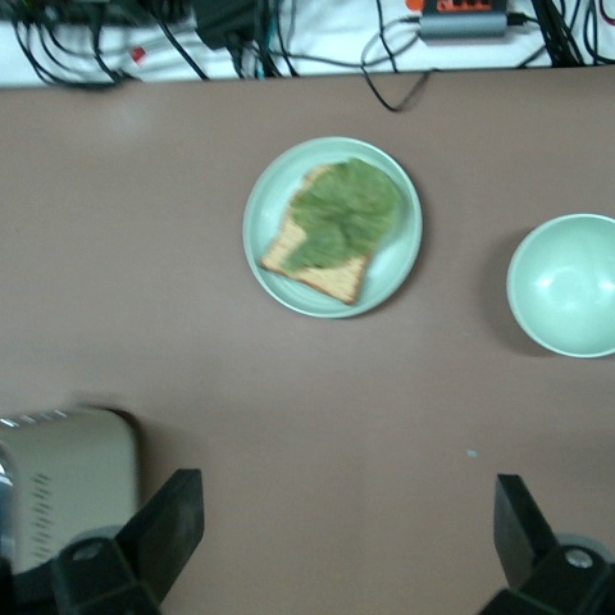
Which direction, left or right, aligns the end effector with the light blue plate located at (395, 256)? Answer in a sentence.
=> For alignment with the light blue plate located at (395, 256), the direction of travel is right.
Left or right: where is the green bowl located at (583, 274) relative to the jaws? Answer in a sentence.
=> With the gripper as reference, the green bowl located at (583, 274) sits to the right.
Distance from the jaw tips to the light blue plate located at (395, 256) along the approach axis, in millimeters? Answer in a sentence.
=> The forward distance from the fingertips along the gripper's pointing direction to the light blue plate located at (395, 256) is 382 millimeters.
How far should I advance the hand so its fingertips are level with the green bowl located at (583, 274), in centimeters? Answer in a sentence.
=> Projected onto the approach axis, the distance from the fingertips to the green bowl located at (583, 274) comes to 34.2 centimeters.
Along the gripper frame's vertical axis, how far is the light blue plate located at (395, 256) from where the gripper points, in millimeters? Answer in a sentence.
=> The gripper's vertical error to the light blue plate located at (395, 256), expressed in its own frame, is 90 millimeters up.
